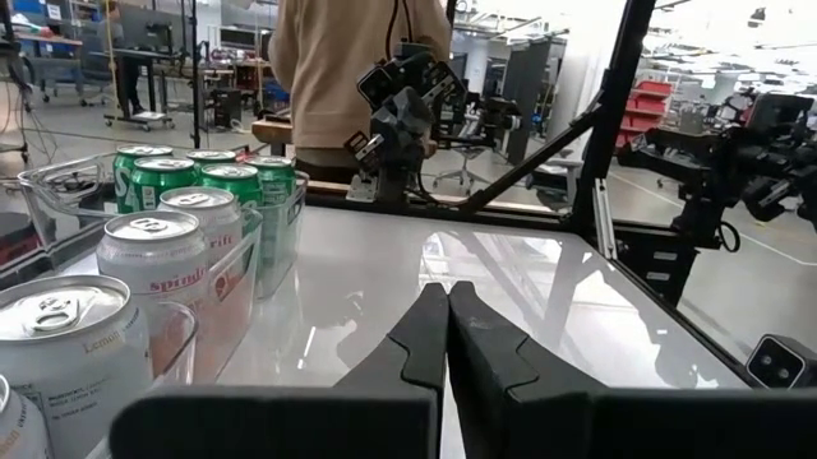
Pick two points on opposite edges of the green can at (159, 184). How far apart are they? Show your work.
True size ~ 5.8 cm
Edges: (133, 184), (194, 184)
Size in pixels = 194 - 133 = 61 px
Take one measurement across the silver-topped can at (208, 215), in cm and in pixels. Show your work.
True size ~ 6.8 cm
Edges: (183, 187), (235, 245)
Size in pixels = sqrt((235 - 183)**2 + (245 - 187)**2) = 78 px
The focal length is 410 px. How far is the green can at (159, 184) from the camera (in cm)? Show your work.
Distance = focal length * true size / size in pixels = 410 * 5.8 / 61 = 39.0 cm
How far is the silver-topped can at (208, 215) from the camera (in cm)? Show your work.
Distance = focal length * true size / size in pixels = 410 * 6.8 / 78 = 35.7 cm
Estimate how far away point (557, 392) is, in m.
0.057
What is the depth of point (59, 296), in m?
0.196
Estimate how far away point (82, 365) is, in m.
0.170
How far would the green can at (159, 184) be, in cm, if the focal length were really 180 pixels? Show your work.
Distance = focal length * true size / size in pixels = 180 * 5.8 / 61 = 17.1 cm
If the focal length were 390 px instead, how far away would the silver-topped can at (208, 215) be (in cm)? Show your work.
Distance = focal length * true size / size in pixels = 390 * 6.8 / 78 = 34.0 cm
